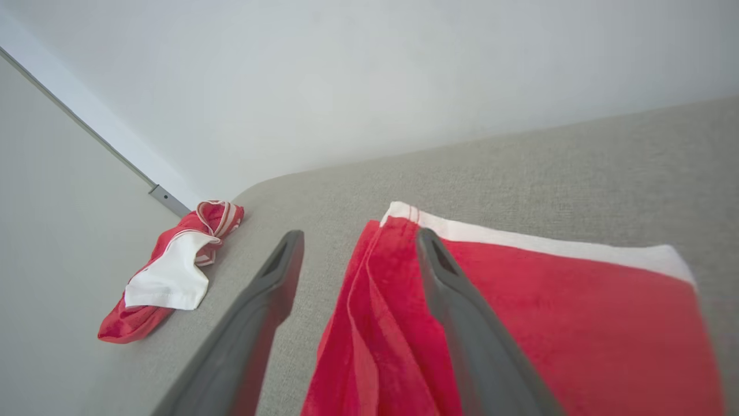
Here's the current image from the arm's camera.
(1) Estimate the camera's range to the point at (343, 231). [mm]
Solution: ~328 millimetres
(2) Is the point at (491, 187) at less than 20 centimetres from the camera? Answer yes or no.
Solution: no
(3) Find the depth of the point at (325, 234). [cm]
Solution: ~34.3 centimetres
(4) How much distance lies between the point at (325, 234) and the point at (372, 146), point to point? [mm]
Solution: ~282 millimetres
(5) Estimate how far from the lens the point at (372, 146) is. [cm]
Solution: ~55.9 centimetres
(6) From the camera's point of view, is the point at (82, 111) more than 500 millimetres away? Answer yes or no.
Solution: yes
